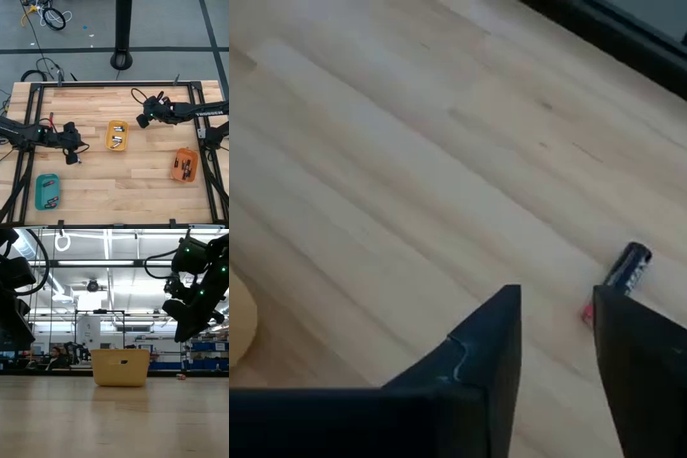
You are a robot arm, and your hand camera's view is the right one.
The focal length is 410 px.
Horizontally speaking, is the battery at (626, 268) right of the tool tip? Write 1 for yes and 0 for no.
1
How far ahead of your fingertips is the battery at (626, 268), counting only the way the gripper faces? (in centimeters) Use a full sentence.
The battery at (626, 268) lies ahead of the gripper tips, along the gripper axis, by 9.2 centimeters.
